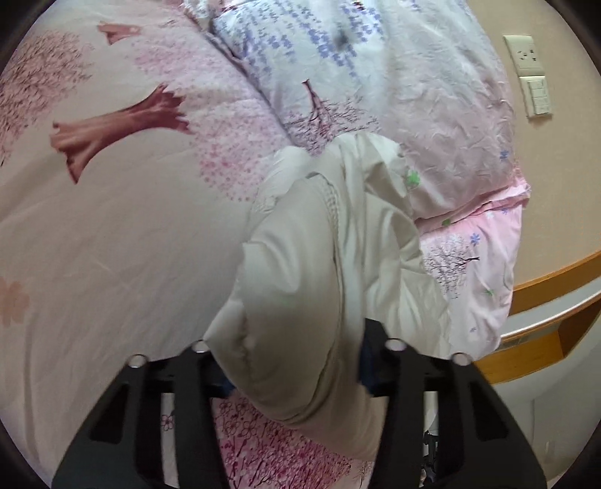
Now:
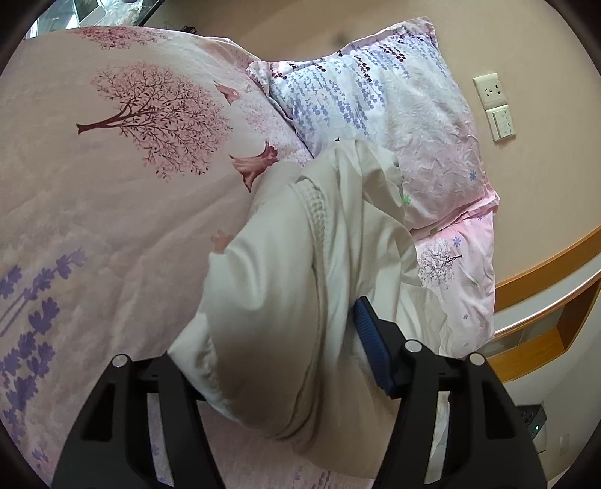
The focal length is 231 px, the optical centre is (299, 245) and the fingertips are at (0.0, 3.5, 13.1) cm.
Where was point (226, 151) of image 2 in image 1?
[52, 117]
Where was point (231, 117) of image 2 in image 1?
[100, 60]
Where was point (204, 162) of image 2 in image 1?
[5, 148]
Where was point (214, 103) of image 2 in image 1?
[76, 48]
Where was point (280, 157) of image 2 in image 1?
[190, 108]
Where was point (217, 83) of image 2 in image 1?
[103, 23]
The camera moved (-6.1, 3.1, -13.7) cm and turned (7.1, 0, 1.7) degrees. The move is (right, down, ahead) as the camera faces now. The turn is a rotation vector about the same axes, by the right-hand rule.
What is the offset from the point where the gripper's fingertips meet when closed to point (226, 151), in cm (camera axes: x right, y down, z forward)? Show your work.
In image 1: (52, 117)
Lens distortion: too large to triangulate
Estimated depth ≈ 19.5 cm
Right of the camera ≈ -6.7 cm
Down from the camera ≈ -8.7 cm
From the fingertips = (right, down, depth) - fingertips = (-6.7, -8.7, 19.5) - (0.0, 3.5, 13.1) = (-6.7, -12.2, 6.4) cm
Between the fingers? no
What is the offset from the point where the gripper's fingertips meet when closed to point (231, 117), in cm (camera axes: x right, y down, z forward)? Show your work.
In image 1: (100, 60)
Lens distortion: too large to triangulate
Estimated depth ≈ 21.8 cm
Right of the camera ≈ -7.4 cm
Down from the camera ≈ -14.0 cm
From the fingertips = (right, down, depth) - fingertips = (-7.4, -14.0, 21.8) - (0.0, 3.5, 13.1) = (-7.4, -17.5, 8.7) cm
Between the fingers? no
